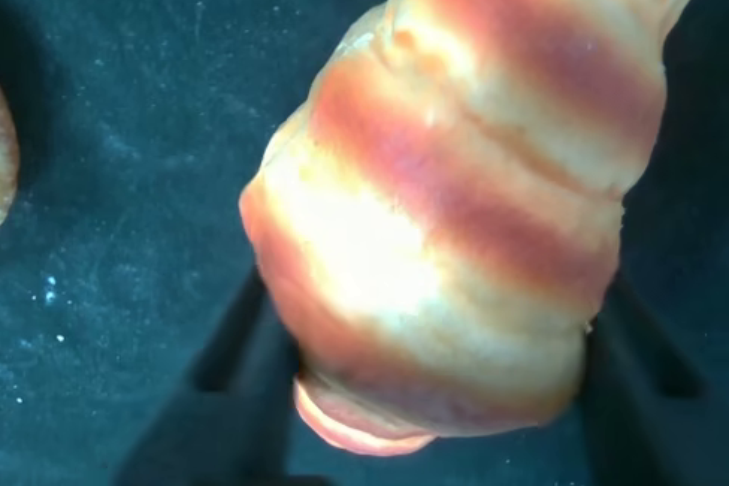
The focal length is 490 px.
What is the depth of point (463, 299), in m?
0.082
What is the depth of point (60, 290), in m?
0.134
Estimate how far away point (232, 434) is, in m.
0.077
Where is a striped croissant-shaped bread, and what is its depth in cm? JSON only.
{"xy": [459, 153], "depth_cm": 7.6}
